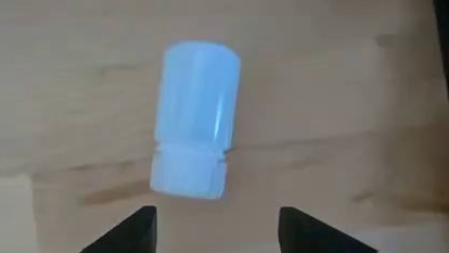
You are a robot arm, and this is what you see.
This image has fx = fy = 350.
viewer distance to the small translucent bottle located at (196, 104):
0.146 m
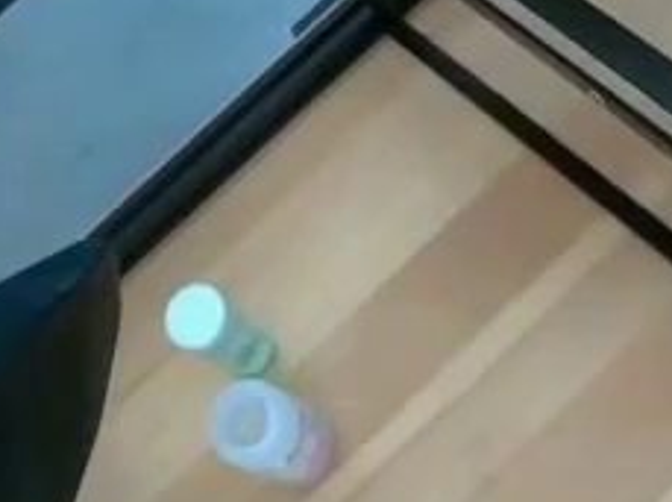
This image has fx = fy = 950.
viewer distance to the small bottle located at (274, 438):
0.354 m
